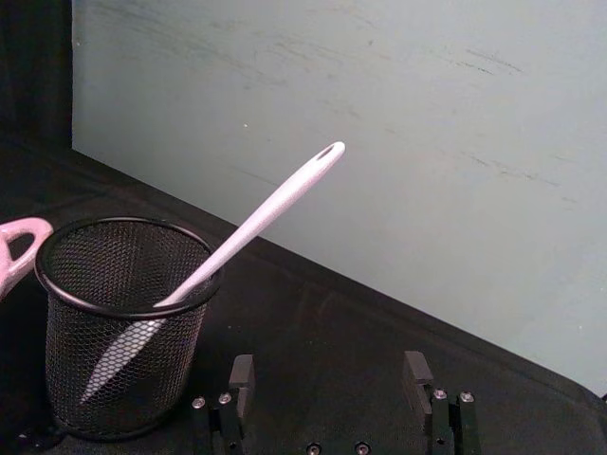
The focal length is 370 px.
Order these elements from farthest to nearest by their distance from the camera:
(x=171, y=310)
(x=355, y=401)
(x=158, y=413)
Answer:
1. (x=355, y=401)
2. (x=158, y=413)
3. (x=171, y=310)

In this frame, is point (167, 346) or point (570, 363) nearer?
point (167, 346)

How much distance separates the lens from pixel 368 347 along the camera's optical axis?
13.51 inches

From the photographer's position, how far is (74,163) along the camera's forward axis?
17.87 inches

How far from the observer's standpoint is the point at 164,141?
0.80 meters

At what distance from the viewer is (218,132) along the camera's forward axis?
0.76 meters

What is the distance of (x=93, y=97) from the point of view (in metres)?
0.82

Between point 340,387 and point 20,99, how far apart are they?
882 millimetres

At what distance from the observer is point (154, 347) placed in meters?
0.19

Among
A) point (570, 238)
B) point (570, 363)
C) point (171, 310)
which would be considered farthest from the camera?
point (570, 363)

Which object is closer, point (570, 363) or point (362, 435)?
point (362, 435)

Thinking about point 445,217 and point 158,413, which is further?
point 445,217

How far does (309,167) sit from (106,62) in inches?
31.04

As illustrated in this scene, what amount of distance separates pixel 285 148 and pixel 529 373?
1.755ft

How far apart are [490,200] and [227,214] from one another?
0.53m

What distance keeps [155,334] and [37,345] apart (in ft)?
0.48

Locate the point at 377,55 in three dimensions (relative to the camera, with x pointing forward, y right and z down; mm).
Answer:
(623, 124, -290)

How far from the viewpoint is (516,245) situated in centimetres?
66.6

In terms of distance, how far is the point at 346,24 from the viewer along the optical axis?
619 millimetres

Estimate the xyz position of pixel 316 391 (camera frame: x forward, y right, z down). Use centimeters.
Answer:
(29.0, 1.0, 12.8)

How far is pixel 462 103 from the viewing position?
61.2cm

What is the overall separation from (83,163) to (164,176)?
380 millimetres

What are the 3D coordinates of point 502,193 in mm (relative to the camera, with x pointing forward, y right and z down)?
(643, 345, -60)
